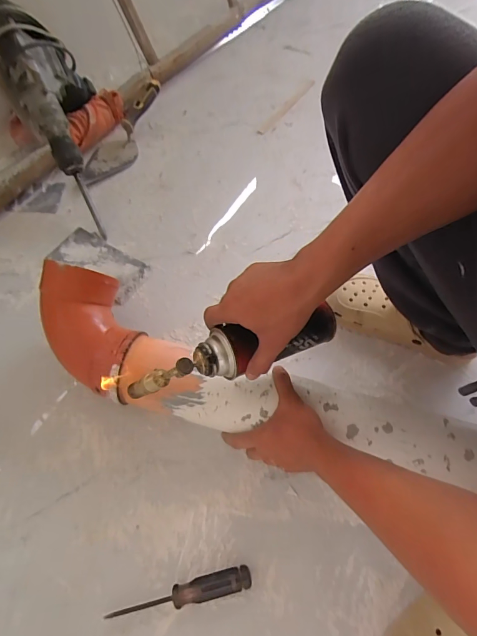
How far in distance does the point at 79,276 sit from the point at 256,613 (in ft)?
1.719

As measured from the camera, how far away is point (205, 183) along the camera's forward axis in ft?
2.857

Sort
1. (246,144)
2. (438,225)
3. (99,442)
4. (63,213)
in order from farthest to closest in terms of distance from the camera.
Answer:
(246,144), (63,213), (99,442), (438,225)

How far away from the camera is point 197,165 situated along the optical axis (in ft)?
2.966

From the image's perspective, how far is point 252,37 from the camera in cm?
120.7

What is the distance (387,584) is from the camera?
495mm

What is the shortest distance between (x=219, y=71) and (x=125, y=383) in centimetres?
97.5

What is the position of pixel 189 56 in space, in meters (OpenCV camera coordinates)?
(-0.137, -0.727, 1.076)

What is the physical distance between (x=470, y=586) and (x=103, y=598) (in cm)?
45.9

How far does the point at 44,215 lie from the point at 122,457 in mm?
561

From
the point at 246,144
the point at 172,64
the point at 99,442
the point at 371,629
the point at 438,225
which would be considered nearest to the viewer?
the point at 438,225

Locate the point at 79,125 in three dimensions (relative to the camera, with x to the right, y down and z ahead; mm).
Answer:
(-370, -445, 893)

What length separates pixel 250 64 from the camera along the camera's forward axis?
1.109m

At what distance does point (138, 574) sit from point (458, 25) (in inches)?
28.17

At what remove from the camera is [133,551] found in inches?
20.07

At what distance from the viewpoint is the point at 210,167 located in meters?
0.897

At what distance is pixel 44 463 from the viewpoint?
0.564 meters

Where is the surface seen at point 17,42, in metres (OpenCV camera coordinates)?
(-0.429, -0.532, 0.751)

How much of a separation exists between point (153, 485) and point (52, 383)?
0.792 feet

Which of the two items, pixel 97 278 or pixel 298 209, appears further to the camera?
pixel 298 209

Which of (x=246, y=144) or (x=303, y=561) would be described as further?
(x=246, y=144)

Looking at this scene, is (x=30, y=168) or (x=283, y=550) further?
(x=30, y=168)

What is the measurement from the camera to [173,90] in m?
1.020
